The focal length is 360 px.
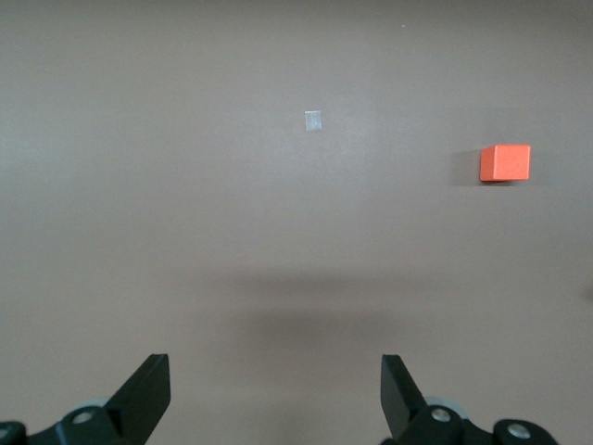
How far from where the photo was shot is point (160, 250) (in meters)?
0.606

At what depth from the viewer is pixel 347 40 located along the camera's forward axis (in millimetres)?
554

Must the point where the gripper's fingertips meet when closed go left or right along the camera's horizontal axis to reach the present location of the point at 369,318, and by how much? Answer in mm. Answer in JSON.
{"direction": "right", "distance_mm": 125}

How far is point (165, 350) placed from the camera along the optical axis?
622 millimetres

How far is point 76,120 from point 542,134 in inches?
29.49

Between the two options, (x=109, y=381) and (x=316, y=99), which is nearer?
(x=316, y=99)

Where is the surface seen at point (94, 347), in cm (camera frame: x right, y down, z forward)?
(-36.2, 21.3, 63.0)

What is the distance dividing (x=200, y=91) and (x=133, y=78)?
0.374 feet

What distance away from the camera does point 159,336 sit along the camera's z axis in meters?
0.620

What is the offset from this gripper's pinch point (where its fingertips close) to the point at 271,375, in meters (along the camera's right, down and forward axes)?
(-0.037, 0.193, 0.448)

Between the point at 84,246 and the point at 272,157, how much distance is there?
36.0 centimetres

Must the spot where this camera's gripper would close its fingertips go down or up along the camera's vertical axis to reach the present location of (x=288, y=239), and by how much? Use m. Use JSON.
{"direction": "up", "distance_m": 0.041}

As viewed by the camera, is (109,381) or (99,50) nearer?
(99,50)

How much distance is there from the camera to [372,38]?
551 millimetres

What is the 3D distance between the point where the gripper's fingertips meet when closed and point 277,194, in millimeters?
435

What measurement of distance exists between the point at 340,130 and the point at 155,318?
44.4cm

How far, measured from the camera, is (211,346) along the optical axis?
2.016 ft

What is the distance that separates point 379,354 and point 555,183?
388 millimetres

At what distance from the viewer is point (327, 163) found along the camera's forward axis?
573mm

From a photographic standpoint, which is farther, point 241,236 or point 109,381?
point 109,381

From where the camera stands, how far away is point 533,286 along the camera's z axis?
1.866 ft

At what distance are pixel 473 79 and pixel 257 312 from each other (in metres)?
0.505

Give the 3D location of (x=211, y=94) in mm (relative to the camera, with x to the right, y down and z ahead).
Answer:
(-141, -213, 576)

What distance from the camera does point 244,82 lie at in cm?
57.1

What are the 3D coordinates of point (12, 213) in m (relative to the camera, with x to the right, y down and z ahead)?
(-0.498, -0.022, 0.618)
